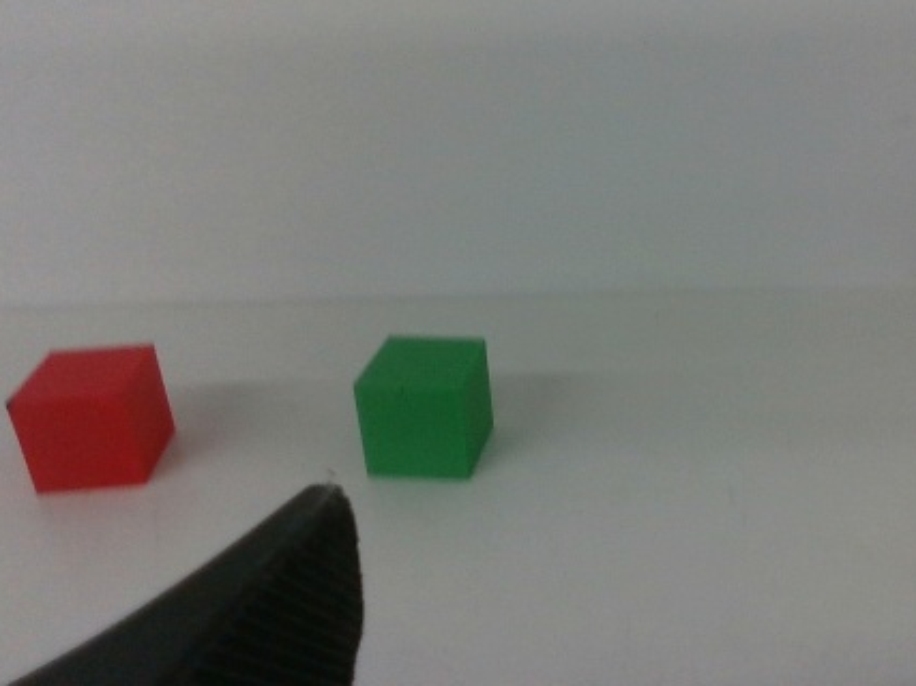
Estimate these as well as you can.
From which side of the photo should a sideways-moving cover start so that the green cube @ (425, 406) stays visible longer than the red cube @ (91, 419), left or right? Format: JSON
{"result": "left"}

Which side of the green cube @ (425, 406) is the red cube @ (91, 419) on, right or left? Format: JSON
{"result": "left"}

